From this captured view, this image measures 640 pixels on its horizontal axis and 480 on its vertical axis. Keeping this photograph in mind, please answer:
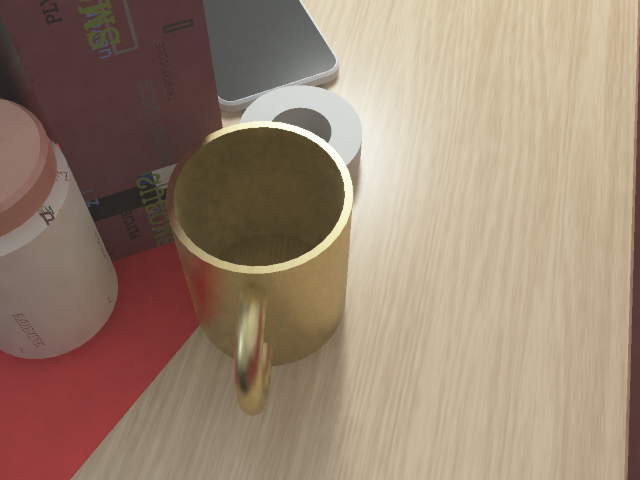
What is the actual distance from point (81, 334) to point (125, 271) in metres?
0.043

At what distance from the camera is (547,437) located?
12.63 inches

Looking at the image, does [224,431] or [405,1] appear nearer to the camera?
[224,431]

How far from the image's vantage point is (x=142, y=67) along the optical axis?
27.5 centimetres

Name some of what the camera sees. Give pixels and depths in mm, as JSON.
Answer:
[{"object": "mug", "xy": [263, 221], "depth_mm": 360}]

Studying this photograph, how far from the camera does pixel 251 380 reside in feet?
0.877

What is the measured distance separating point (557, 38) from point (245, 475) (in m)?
0.307

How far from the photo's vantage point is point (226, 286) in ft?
0.915

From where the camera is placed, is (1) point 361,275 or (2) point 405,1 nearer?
(1) point 361,275

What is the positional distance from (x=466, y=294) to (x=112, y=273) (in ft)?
0.536

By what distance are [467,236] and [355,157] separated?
2.67 inches

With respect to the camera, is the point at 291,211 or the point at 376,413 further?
the point at 291,211

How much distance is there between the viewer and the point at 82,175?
1.010ft

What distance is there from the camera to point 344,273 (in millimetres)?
314

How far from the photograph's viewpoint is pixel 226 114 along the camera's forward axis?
1.364 ft

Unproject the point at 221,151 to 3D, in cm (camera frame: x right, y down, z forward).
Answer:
(-4.0, -3.6, 30.8)

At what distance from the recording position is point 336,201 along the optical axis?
0.312m

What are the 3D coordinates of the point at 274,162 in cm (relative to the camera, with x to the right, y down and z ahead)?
(-1.9, -3.3, 32.1)
